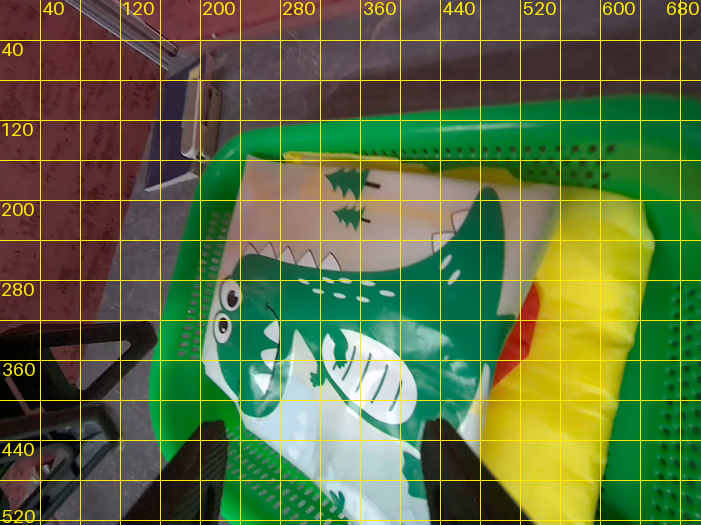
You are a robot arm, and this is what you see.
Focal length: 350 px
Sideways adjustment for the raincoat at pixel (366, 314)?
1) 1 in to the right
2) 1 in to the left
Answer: 1
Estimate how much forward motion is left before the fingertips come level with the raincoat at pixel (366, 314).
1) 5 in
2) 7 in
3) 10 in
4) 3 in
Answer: 1
